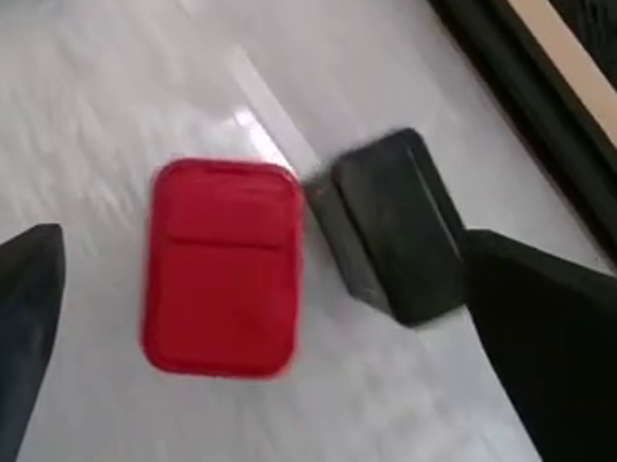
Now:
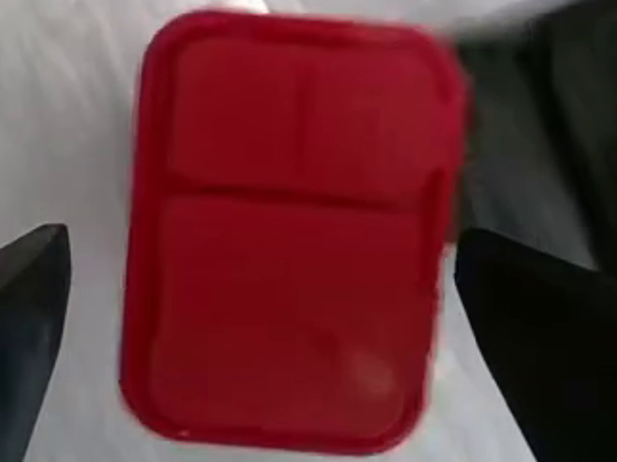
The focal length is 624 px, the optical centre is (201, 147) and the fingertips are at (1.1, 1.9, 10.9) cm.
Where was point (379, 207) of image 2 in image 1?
[267, 247]
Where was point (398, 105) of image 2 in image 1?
[272, 200]
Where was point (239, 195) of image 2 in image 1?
[200, 244]
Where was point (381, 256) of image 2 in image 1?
[269, 272]
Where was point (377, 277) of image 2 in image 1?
[268, 283]
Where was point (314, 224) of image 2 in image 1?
[236, 257]
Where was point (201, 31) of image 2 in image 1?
[181, 170]
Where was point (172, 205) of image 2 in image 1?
[169, 249]
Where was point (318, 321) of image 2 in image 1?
[240, 306]
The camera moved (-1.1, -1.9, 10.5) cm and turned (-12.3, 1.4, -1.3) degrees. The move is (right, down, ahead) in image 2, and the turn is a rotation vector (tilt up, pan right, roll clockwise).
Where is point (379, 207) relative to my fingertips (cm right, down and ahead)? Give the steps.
Match in image 1: (267, 247)
Lens distortion: small
Corrected for the turn = (267, 247) rotated by (12.3, -1.4, 1.3) degrees = (250, 113)
Parallax in x = 250 − 379 = -129 px
Pixels from centre = 250 − 201 = 49 px
Depth = (focal length × move right − pixels from centre × move ahead) ÷ parallax = (624 × (-1.1) − 49 × 10.5) ÷ (-129) = (-686.4 − 514.5) ÷ (-129) = -1200.9 ÷ (-129) = 9.3 cm
Right of the camera = (x − centre x) × depth ÷ focal length = (379 − 201) × 9.3 ÷ 624 = 2.7 cm
Down from the camera = (y − centre y) × depth ÷ focal length = (207 − 147) × 9.3 ÷ 624 = 0.9 cm
From the fingertips = (right, down, depth) − fingertips = (2.7, 0.9, 9.3) − (1.1, 1.9, 10.9) = (1.6, -1.0, -1.6) cm
Between the fingers? maybe
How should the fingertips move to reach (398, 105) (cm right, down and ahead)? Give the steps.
Match in image 1: (272, 200)
Lens distortion: small
Corrected for the turn = (272, 200) rotated by (12.3, -1.4, 1.3) degrees = (257, 67)
Parallax in x = 257 − 398 = -141 px
Pixels from centre = 257 − 201 = 56 px
Depth = (focal length × move right − pixels from centre × move ahead) ÷ parallax = (624 × (-1.1) − 56 × 10.5) ÷ (-141) = (-686.4 − 588) ÷ (-141) = -1274.4 ÷ (-141) = 9.0 cm
Right of the camera = (x − centre x) × depth ÷ focal length = (398 − 201) × 9.0 ÷ 624 = 2.8 cm
Down from the camera = (y − centre y) × depth ÷ focal length = (105 − 147) × 9.0 ÷ 624 = -0.6 cm
From the fingertips = (right, down, depth) − fingertips = (2.8, -0.6, 9.0) − (1.1, 1.9, 10.9) = (1.7, -2.5, -1.9) cm
Between the fingers? no
